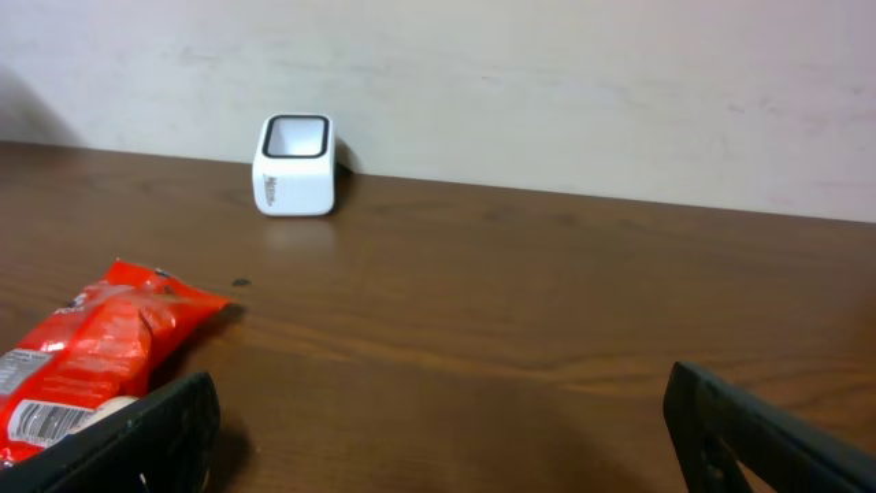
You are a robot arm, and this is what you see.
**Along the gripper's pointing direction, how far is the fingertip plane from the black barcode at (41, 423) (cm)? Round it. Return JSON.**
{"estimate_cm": 10}

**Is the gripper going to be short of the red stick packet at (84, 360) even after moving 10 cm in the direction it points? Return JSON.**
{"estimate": true}

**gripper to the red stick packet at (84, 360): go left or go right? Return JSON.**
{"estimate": "left"}

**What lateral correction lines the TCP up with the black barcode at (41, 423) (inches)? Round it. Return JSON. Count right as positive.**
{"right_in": -8}

